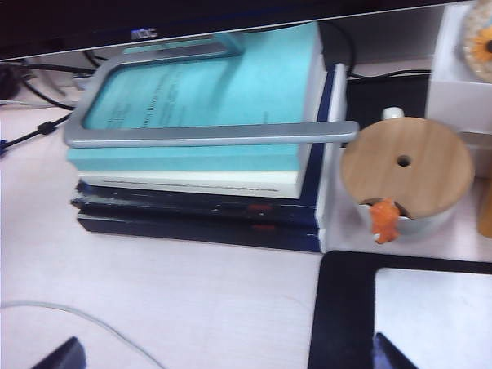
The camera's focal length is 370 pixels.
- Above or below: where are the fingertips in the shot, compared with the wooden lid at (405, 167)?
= below
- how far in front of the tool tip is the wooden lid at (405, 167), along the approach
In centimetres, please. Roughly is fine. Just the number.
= 21
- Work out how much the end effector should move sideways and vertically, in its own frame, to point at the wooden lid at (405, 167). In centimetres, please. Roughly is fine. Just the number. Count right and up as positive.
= 12, -6
